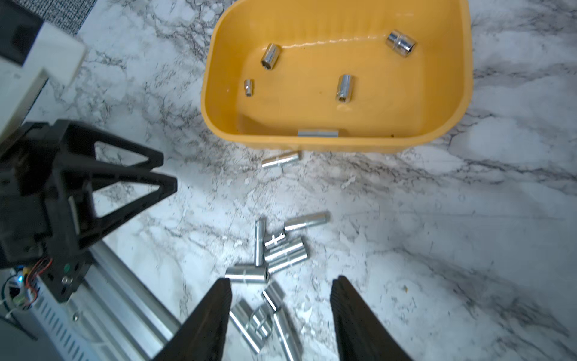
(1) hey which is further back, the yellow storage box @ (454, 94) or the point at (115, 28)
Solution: The point at (115, 28).
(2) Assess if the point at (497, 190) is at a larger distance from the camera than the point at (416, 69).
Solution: No.
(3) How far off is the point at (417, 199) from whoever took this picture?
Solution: Approx. 21.0 cm.
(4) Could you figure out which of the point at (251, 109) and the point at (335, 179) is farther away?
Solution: The point at (251, 109).
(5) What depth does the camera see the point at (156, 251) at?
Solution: Approx. 27.5 cm.
